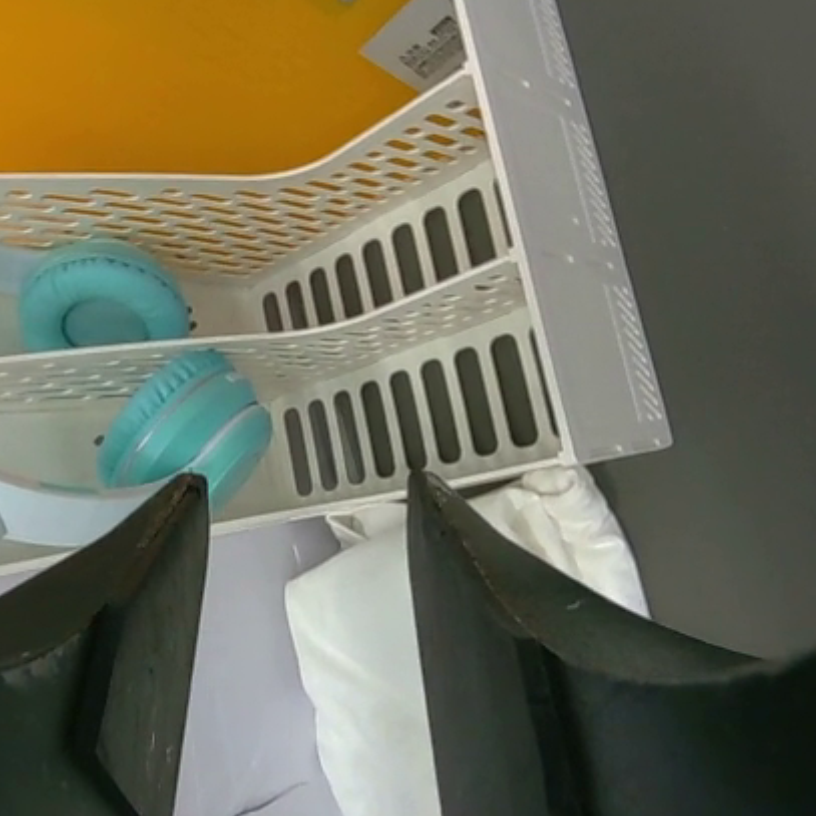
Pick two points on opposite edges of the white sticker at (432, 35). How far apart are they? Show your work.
True span ≈ 3.7 cm
Edge pixels: (393, 75), (454, 14)
Span in the image = sqrt((454 - 393)^2 + (75 - 14)^2) = 86 px
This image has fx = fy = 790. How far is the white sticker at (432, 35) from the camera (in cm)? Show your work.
Distance from the camera = focal length * true span / span in the image = 790 * 3.7 / 86 = 34.0 cm
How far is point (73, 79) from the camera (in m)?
0.354
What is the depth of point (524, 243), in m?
0.299
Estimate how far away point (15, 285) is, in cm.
40.4
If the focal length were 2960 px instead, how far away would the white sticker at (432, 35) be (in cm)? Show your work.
Distance from the camera = focal length * true span / span in the image = 2960 * 3.7 / 86 = 127.3 cm
